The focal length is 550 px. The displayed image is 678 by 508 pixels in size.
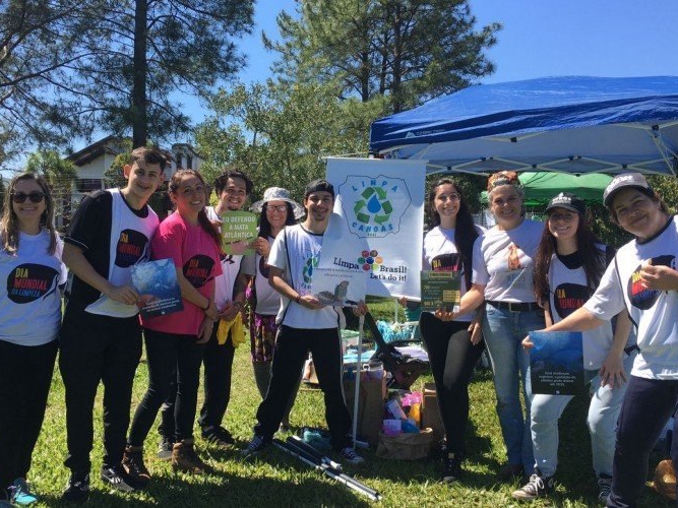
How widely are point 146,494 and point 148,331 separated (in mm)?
1025

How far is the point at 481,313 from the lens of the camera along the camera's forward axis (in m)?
3.76

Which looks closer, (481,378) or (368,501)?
(368,501)

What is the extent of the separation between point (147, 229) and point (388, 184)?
179cm

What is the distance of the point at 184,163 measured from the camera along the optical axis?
42162 millimetres

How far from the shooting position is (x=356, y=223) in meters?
4.12

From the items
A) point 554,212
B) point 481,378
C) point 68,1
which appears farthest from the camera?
point 68,1

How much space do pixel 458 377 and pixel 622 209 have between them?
61.1 inches

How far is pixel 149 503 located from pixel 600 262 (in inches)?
124

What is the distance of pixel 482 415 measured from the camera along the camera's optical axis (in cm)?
510

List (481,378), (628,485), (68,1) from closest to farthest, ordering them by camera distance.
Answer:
(628,485)
(481,378)
(68,1)

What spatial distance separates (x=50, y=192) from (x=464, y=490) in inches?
126

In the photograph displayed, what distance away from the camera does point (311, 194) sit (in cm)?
402

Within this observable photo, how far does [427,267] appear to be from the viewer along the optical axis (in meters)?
4.05

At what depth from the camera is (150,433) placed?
15.0 ft

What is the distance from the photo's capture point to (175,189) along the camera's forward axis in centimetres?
367

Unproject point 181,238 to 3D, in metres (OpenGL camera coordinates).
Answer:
(-1.01, 0.10, -3.53)

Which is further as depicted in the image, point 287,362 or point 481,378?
point 481,378

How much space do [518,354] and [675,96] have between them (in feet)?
7.01

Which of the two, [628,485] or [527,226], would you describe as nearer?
[628,485]

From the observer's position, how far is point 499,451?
4.27 m

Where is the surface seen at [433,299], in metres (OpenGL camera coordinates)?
(0.64, -0.31, -3.74)

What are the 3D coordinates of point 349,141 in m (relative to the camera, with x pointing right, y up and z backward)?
(0.28, 3.06, -15.06)
